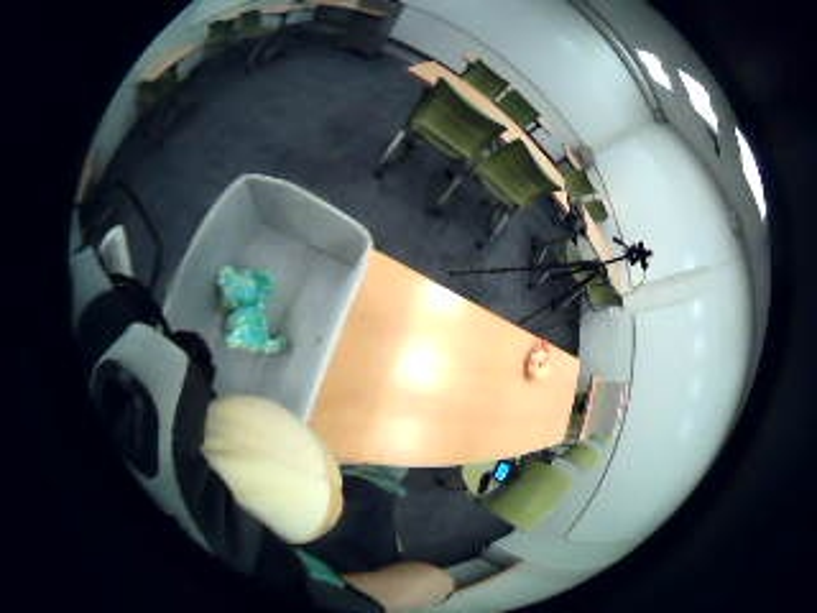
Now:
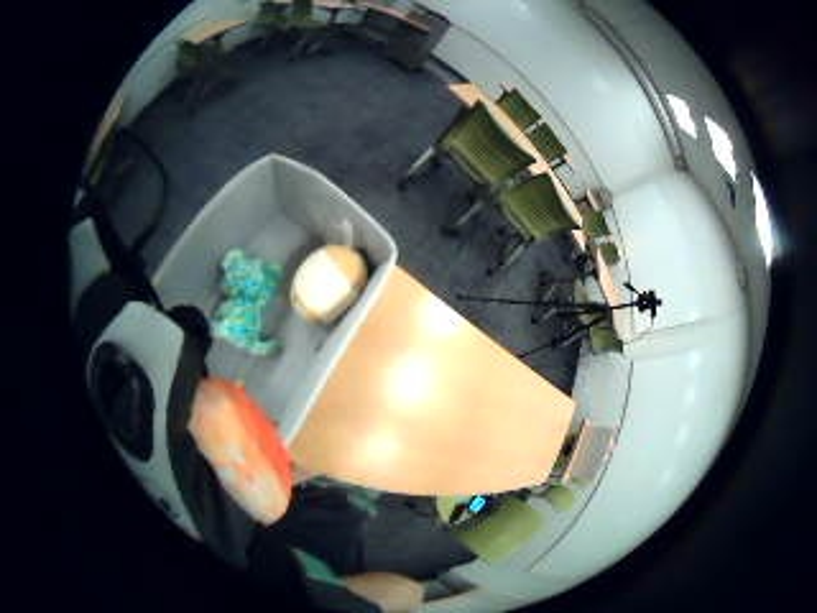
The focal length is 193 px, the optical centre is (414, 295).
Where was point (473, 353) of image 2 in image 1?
[467, 324]
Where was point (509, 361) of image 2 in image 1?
[507, 328]
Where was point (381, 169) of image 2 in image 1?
[355, 161]
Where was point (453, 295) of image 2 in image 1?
[445, 271]
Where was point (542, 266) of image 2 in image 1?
[531, 231]
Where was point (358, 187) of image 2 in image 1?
[336, 183]
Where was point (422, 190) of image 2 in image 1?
[400, 174]
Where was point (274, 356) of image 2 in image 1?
[284, 351]
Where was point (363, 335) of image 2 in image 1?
[360, 323]
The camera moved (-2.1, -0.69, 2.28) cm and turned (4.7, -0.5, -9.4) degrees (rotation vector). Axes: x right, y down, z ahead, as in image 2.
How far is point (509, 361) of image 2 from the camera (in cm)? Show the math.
Match in image 1: (507, 328)
Lens distortion: too large to triangulate
Estimated depth ≈ 45.8 cm
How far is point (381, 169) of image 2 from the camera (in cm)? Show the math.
Match in image 1: (355, 161)
Lens distortion: too large to triangulate
Estimated depth ≈ 131.0 cm
